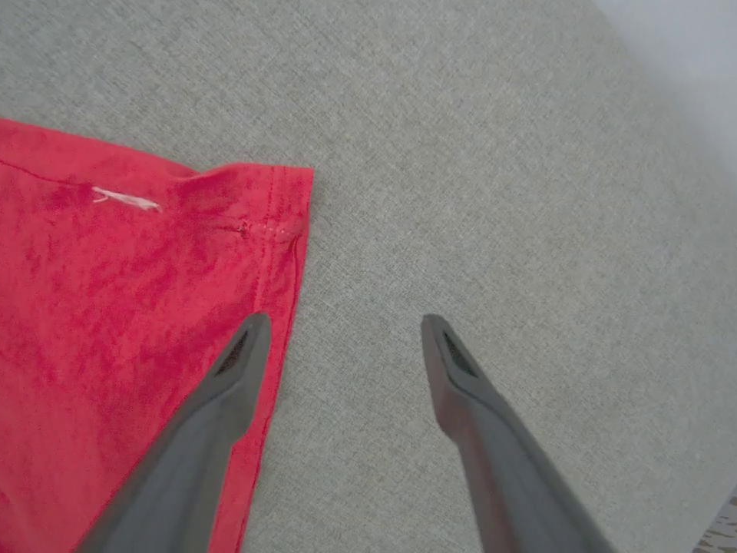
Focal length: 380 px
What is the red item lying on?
The red item is lying on a grey, finely textured surface.
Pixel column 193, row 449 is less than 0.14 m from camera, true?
Yep
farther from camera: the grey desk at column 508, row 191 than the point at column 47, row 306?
Yep
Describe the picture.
A piece of red fabric with stitched edges and a small whitish mark lies on a grey textured surface, with two dark gripper fingers in the foreground.
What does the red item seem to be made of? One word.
Fabric
